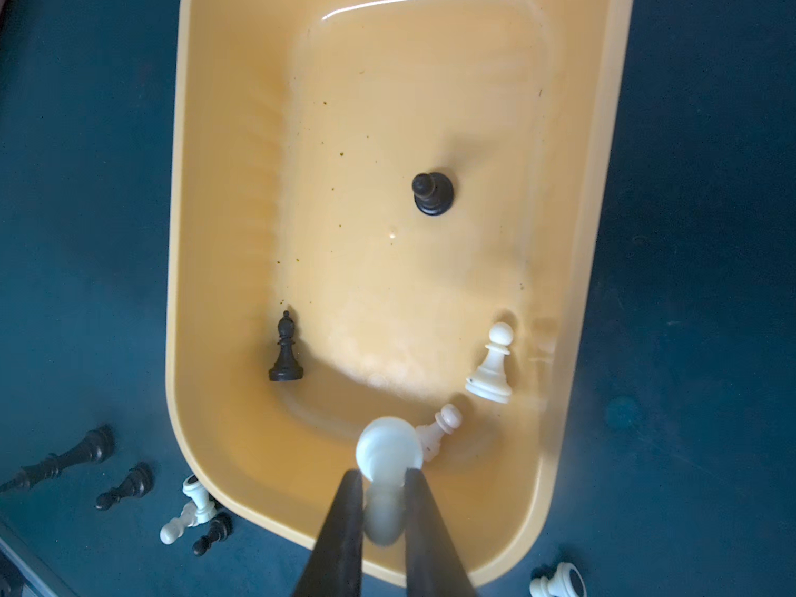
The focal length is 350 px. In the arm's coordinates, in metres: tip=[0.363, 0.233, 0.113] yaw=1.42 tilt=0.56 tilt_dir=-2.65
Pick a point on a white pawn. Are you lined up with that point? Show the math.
White pawn: pixel (489, 384)
Where the gripper would land: (437, 392)
Error right in the image ≈ 0.027 m
Error up in the image ≈ 0.011 m
Image right, in the arm's axes = (cos(yaw), sin(yaw)) = (cos(1.42), sin(1.42)) = (0.150, 0.989)
Image up, in the arm's axes = (-sin(yaw), cos(yaw)) = (-0.989, 0.150)
Move = error right * image right + error up * image up = 0.027 * (0.150, 0.989) + 0.011 * (-0.989, 0.150) = (-0.007, 0.028) m
Goal = tip + move = (0.363, 0.233) + (-0.007, 0.028) = (0.356, 0.261) m
Distance to move = sqrt((-0.007)^2 + 0.028^2) = 0.029 m
Lined up (within 0.02 m)? 0.029 >= 0.02, so no
